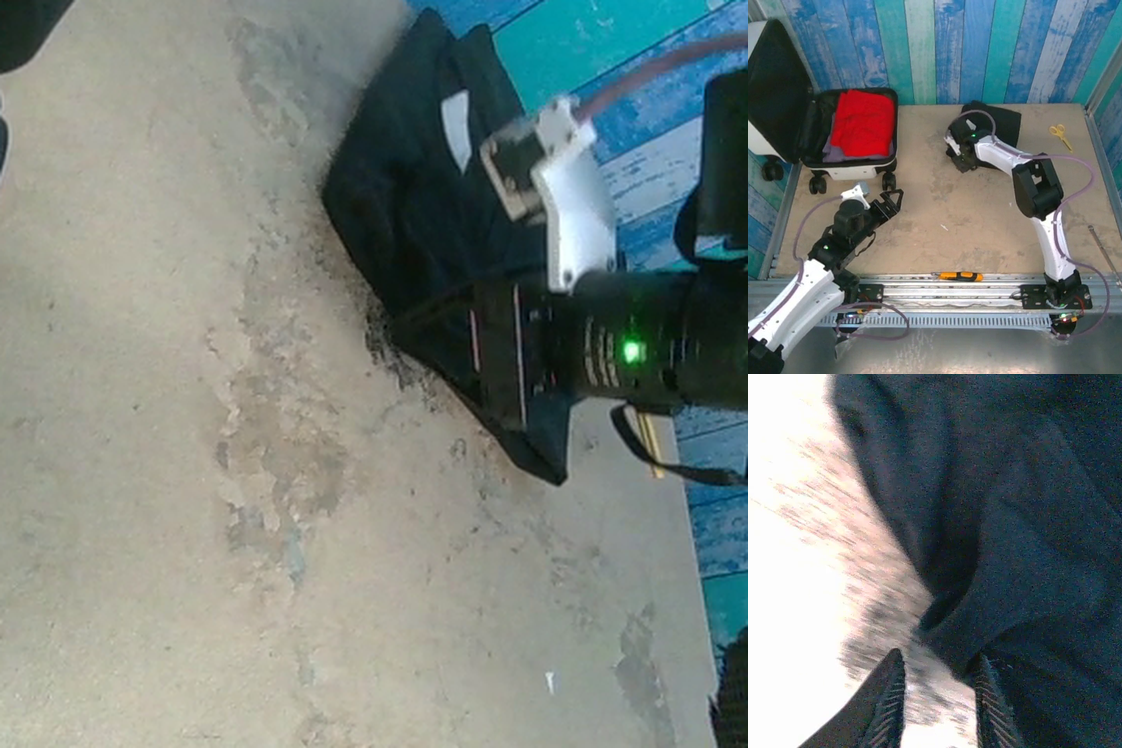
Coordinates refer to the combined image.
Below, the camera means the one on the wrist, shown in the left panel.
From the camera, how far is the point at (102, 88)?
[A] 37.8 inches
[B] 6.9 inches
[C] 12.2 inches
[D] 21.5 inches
C
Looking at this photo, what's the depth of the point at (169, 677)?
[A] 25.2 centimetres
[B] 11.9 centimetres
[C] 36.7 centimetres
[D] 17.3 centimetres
A
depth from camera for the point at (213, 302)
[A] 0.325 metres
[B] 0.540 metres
A
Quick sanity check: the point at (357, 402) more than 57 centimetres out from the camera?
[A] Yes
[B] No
B
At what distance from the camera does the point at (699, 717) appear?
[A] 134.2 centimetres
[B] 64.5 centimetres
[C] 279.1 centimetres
B
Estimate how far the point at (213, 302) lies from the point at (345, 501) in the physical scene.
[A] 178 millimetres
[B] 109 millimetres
B
